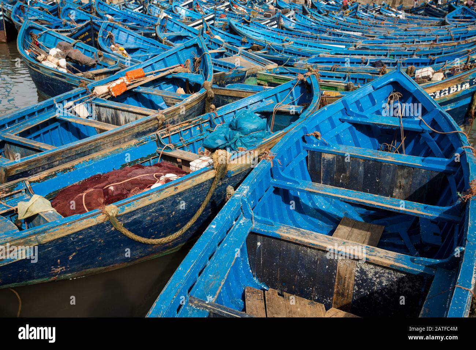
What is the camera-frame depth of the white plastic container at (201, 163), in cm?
630.9
